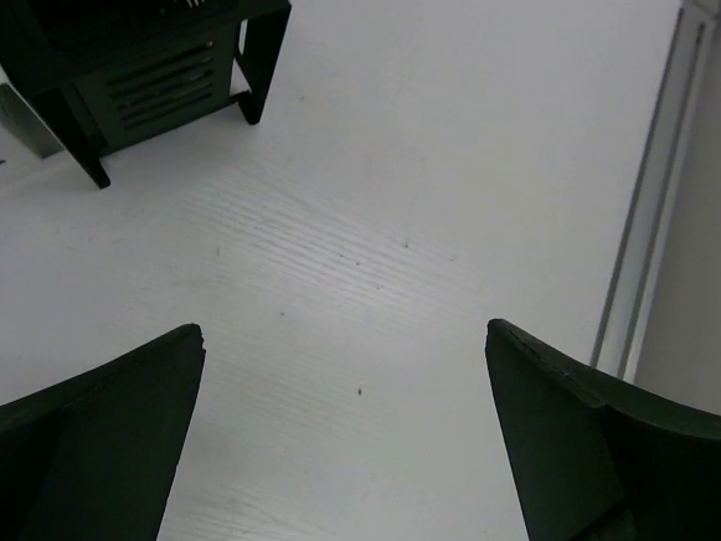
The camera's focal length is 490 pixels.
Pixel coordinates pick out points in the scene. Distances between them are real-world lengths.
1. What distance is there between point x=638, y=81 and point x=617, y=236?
148 mm
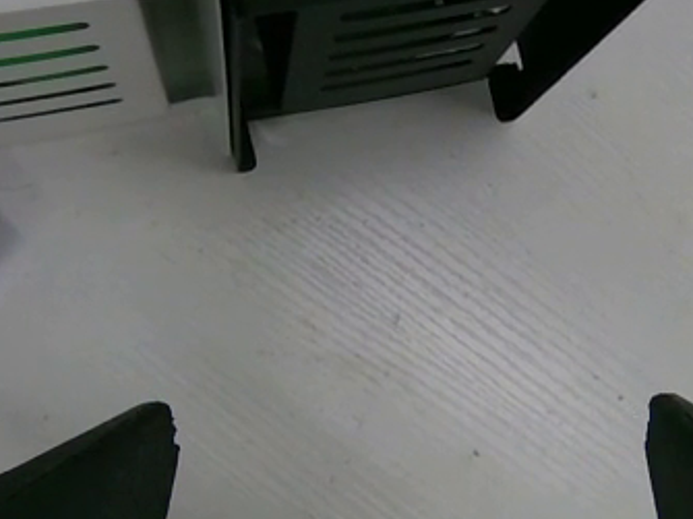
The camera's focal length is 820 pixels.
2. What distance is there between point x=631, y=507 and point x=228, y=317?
166 mm
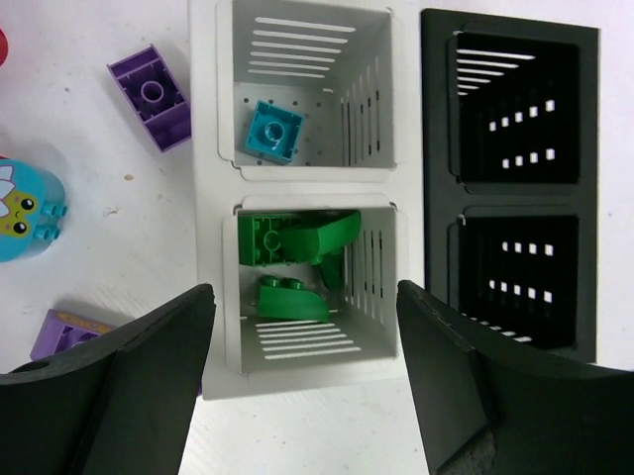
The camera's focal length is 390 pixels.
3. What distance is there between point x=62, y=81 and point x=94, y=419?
276 mm
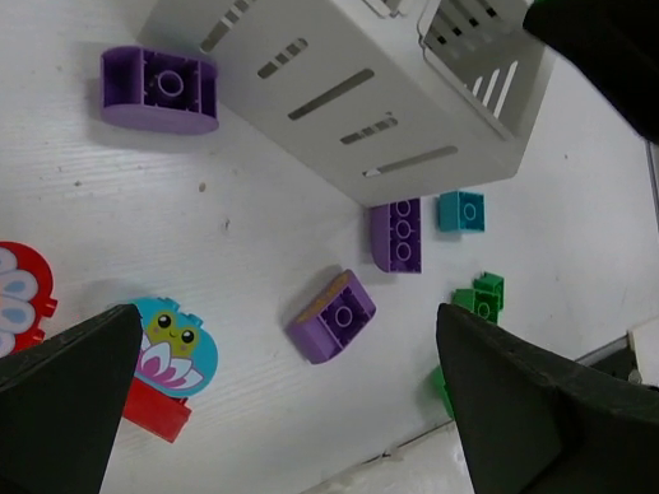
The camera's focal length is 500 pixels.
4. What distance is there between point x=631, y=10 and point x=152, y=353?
254 mm
